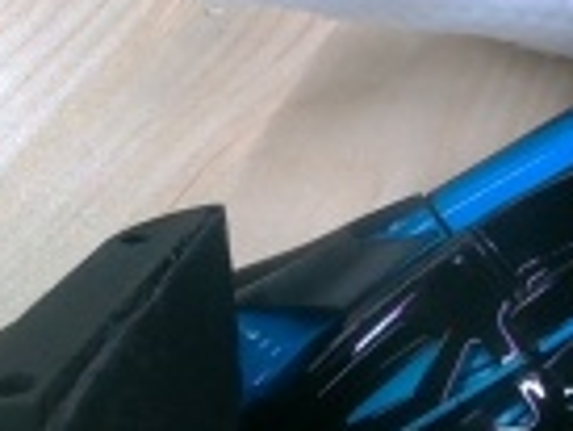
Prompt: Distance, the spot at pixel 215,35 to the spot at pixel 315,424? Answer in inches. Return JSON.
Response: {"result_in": 4.0}

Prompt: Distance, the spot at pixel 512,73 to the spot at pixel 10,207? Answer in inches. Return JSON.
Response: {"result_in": 3.4}

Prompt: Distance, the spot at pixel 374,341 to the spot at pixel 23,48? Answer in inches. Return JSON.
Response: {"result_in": 4.3}

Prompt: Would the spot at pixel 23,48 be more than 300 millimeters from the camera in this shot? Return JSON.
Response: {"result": false}

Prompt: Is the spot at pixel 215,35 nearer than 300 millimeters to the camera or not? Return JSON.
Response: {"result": true}

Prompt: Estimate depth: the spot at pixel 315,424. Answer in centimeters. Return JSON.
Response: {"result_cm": 9.0}

